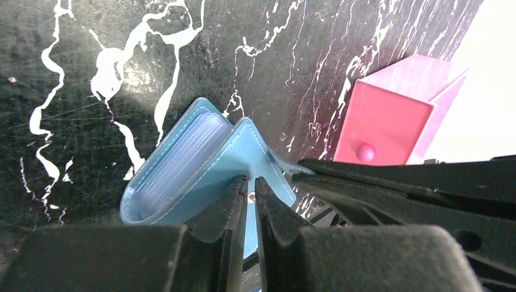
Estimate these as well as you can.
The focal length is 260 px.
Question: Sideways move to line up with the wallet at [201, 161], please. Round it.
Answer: 1 inch left.

